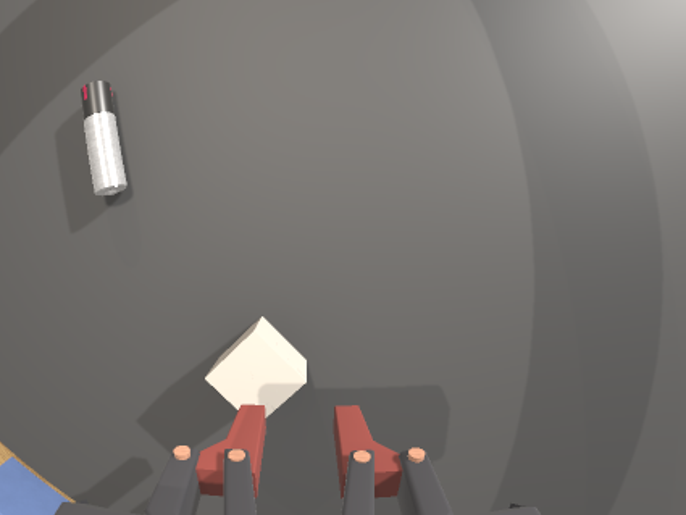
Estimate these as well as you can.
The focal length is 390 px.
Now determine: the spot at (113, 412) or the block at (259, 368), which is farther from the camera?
spot at (113, 412)
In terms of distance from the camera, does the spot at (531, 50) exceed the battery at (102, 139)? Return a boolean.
true
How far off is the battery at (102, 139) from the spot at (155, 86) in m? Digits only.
0.035
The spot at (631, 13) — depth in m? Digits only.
0.170
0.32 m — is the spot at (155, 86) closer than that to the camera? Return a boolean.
true
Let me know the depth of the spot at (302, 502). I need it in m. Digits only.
0.162
